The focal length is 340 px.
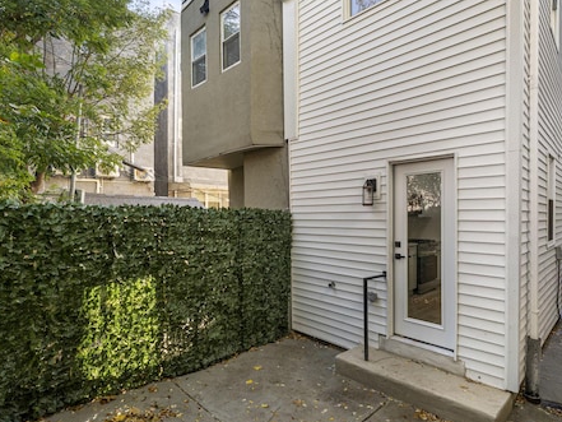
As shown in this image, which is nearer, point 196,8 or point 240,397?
point 240,397

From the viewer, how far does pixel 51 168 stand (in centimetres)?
641

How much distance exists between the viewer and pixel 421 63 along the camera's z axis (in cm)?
375

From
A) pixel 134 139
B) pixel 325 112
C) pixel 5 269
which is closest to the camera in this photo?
pixel 5 269

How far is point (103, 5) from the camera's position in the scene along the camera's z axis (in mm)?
6375

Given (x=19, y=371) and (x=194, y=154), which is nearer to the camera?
(x=19, y=371)

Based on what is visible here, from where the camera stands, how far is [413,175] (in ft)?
12.8

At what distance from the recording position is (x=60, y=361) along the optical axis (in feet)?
10.4

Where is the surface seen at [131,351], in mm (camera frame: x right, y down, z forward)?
(-1591, 1511, 3602)

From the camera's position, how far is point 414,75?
3.79 meters

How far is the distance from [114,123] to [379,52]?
7965 millimetres

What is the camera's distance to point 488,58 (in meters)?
3.24

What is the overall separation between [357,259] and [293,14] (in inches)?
156

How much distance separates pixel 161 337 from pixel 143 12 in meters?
9.50

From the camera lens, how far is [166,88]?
14998 millimetres

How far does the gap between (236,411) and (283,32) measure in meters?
5.43

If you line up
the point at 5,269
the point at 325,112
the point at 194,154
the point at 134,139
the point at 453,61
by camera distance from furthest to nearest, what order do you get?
the point at 134,139, the point at 194,154, the point at 325,112, the point at 453,61, the point at 5,269

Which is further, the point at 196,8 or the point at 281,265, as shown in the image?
the point at 196,8

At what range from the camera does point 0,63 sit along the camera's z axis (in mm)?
4821

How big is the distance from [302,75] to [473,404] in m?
4.69

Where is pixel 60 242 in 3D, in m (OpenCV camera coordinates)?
(-2.04, 0.30, 3.18)

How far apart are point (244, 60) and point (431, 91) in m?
3.24

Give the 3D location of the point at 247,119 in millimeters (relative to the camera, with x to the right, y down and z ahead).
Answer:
(-525, -1476, 5547)
